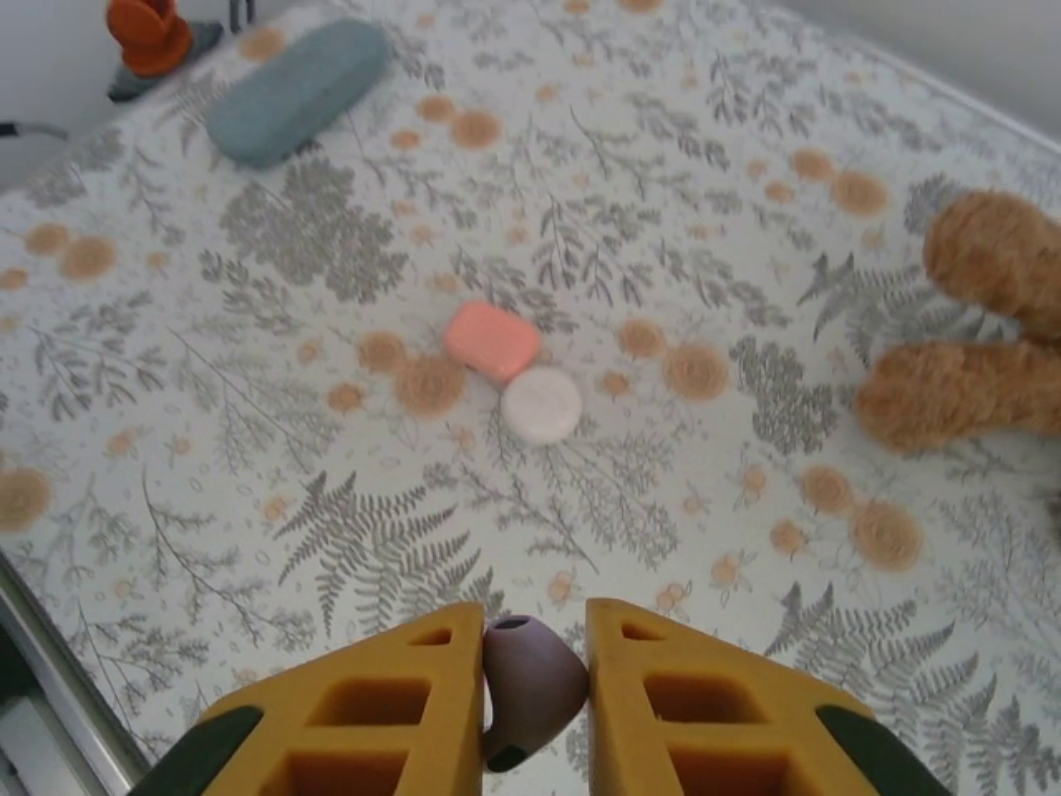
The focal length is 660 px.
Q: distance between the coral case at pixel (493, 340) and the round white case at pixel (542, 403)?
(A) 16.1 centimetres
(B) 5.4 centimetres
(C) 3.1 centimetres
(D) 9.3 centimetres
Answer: (B)
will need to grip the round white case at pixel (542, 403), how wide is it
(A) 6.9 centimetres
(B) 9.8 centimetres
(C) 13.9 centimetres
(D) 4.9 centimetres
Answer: (D)
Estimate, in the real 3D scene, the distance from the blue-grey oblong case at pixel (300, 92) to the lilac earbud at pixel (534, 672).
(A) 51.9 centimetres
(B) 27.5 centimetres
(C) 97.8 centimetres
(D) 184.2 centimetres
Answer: (A)
